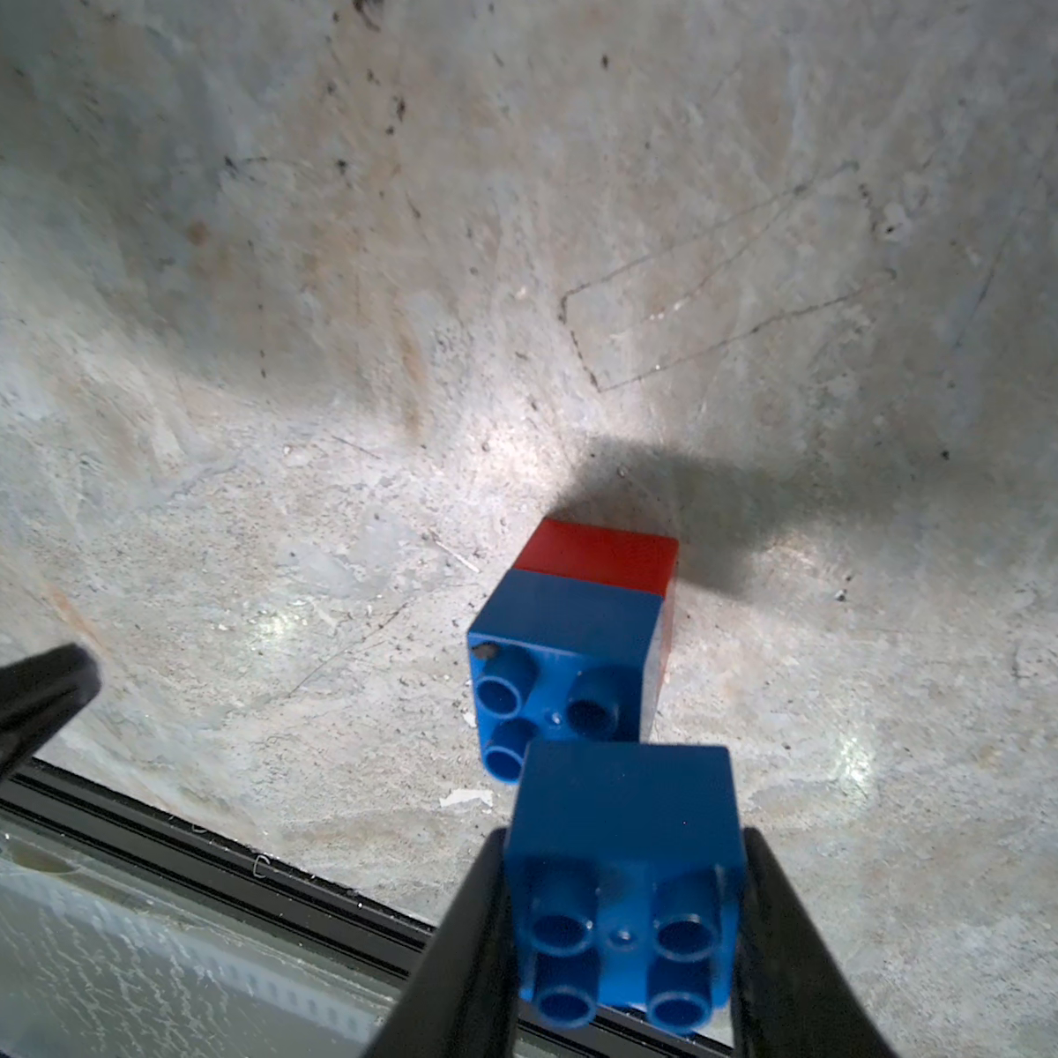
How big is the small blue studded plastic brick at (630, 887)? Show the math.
Physical size ≈ 3.2 cm
Opposite edges: (507, 883), (741, 891)
Apparent size = √((741 - 507)² + (891 - 883)²) = 234 px
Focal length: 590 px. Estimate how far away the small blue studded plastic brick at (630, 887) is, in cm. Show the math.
Depth = focal length · physical size / apparent size = 590 · 3.2 / 234 = 8.1 cm
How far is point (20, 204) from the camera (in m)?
0.127
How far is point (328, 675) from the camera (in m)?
0.178
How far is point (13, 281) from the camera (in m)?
0.137
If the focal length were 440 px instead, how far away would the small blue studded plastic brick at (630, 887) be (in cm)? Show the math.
Depth = focal length · physical size / apparent size = 440 · 3.2 / 234 = 6.0 cm
